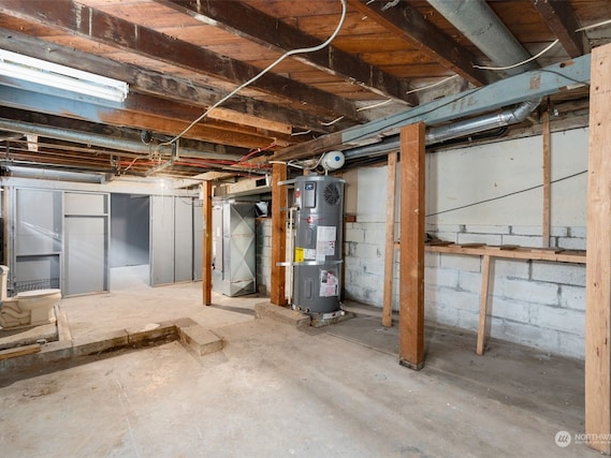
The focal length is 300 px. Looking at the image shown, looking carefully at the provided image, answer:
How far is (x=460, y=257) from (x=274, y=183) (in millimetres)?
2279

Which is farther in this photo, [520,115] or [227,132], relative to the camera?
[227,132]

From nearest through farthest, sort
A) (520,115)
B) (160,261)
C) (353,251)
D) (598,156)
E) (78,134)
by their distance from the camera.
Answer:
(598,156), (520,115), (78,134), (353,251), (160,261)

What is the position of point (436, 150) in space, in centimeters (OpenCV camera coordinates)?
(144, -87, 343)

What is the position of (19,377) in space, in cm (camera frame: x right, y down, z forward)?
(-222, 115, 224)

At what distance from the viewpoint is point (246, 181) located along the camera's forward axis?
4.89 m

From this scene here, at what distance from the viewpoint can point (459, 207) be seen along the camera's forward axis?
329 cm

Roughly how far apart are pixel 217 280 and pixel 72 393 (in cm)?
364

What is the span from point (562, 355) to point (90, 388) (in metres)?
3.74

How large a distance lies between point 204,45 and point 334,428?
2311 mm

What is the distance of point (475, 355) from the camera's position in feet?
8.75

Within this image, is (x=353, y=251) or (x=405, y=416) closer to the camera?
(x=405, y=416)

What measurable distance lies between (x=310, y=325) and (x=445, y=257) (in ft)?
5.40

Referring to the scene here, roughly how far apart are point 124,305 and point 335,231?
12.0ft

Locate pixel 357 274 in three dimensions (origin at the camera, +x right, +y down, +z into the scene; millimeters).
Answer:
(707, 627, 4252)

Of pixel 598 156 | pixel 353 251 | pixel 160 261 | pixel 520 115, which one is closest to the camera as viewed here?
pixel 598 156

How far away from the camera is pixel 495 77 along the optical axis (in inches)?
80.5

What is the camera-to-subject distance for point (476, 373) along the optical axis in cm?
236

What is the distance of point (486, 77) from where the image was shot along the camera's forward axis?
6.63 ft

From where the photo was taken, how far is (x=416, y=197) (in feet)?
7.68

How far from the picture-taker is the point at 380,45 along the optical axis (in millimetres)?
1792

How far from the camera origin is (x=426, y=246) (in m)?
3.02

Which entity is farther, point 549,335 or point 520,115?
point 549,335
